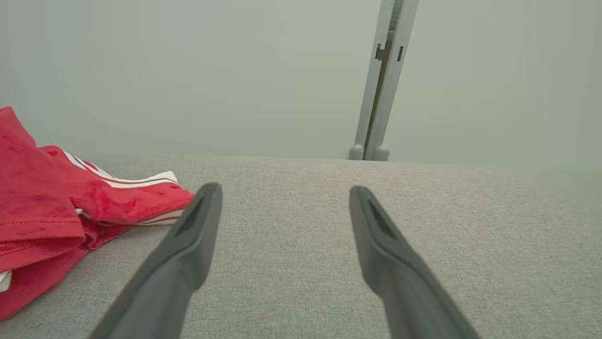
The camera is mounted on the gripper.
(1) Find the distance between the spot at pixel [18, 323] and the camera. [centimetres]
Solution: 20.7cm
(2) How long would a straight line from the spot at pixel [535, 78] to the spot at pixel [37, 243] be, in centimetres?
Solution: 108.2cm
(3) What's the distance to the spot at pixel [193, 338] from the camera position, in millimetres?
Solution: 218mm
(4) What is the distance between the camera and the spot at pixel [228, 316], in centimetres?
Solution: 23.5cm
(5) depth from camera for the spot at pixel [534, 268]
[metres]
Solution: 0.320m
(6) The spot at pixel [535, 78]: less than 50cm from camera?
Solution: no
